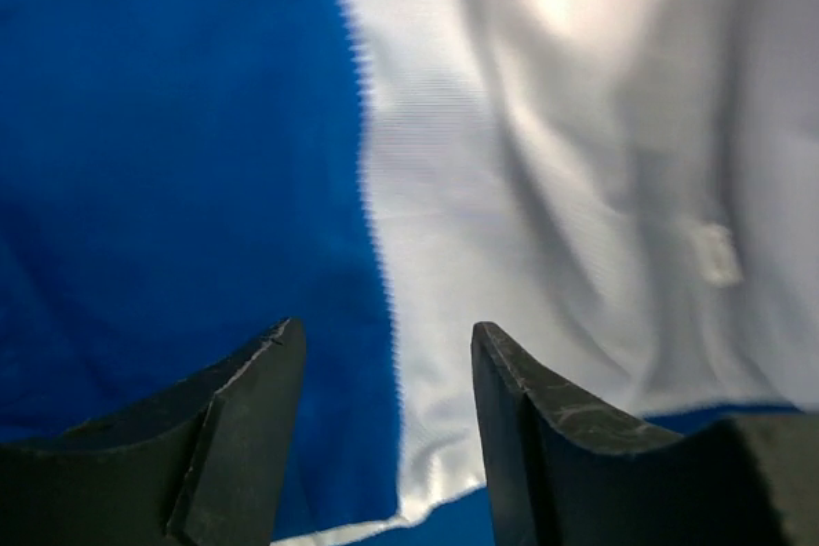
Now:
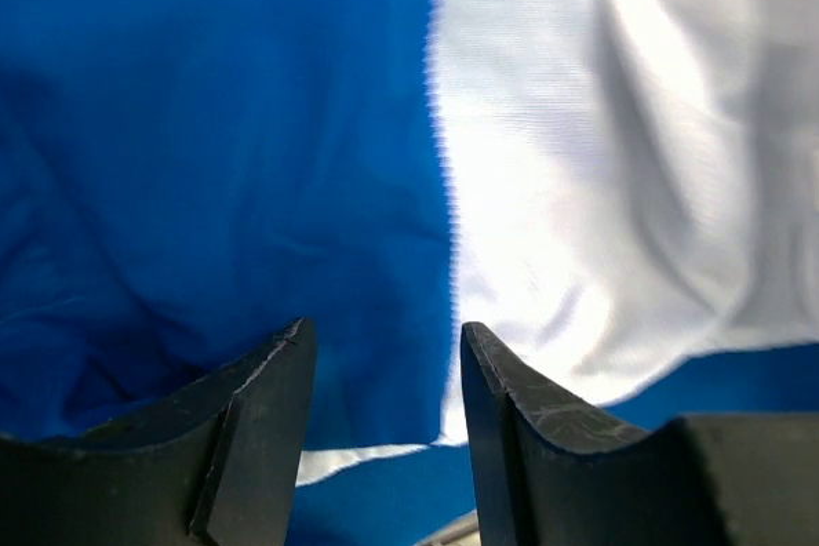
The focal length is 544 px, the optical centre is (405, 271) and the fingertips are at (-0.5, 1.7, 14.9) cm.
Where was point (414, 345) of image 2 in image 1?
[366, 424]
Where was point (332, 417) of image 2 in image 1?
[291, 505]
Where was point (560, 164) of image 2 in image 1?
[482, 256]
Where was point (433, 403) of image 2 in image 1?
[389, 479]
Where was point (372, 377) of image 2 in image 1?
[326, 460]
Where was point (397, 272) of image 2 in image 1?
[343, 358]
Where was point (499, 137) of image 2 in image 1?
[427, 234]
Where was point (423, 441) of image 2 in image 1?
[383, 517]
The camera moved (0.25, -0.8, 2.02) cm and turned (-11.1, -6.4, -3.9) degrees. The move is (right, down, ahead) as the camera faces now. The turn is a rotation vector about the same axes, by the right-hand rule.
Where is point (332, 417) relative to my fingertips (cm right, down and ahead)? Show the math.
Match in image 1: (291, 505)
Lens distortion: small
With the camera's turn undone = (291, 505) rotated by (11.1, 6.4, 3.9) degrees = (347, 380)
Disparity in y = 380 - 417 = -37 px
Pixels from centre = 380 - 271 = 109 px
Depth = (focal length * move down - pixels from centre * move ahead) / disparity = (544 * (-0.8) - 109 * 2.02) / (-37) = (-435.2 - 220.18) / (-37) = -655.38 / (-37) = 17.7 cm
Right of the camera = (x - centre x) * depth / focal length = (332 - 405) * 17.7 / 544 = -2.4 cm
Down from the camera = (y - centre y) * depth / focal length = (417 - 271) * 17.7 / 544 = 4.8 cm
From the fingertips = (right, down, depth) - fingertips = (-2.4, 4.8, 17.7) - (-0.5, 1.7, 14.9) = (-1.9, 3.1, 2.8) cm
Between the fingers? no
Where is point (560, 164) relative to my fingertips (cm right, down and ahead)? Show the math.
Match in image 1: (482, 256)
Lens distortion: small
With the camera's turn undone = (482, 256) rotated by (11.1, 6.4, 3.9) degrees = (553, 155)
Disparity in y = 155 - 164 = -9 px, too small to triangulate
Depth ≈ 20.2 cm
Right of the camera = (x - centre x) * depth / focal length = (560 - 405) * 20.2 / 544 = 5.8 cm
Down from the camera = (y - centre y) * depth / focal length = (164 - 271) * 20.2 / 544 = -4.0 cm
From the fingertips = (right, down, depth) - fingertips = (5.8, -4.0, 20.2) - (-0.5, 1.7, 14.9) = (6.3, -5.7, 5.3) cm
Between the fingers? no
